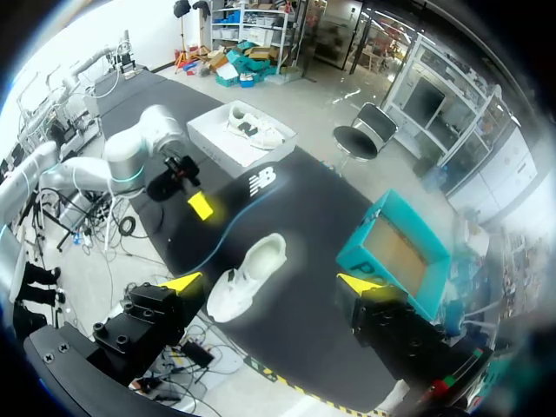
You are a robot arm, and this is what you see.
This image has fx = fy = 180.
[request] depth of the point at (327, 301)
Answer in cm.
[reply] 49.6cm.
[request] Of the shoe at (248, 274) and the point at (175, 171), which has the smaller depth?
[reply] The point at (175, 171).
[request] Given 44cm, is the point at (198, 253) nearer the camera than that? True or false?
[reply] True.
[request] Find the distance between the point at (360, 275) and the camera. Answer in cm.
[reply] 49.7cm.
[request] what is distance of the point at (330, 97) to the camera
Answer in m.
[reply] 2.665m.
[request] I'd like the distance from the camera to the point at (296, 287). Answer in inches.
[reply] 20.0in.
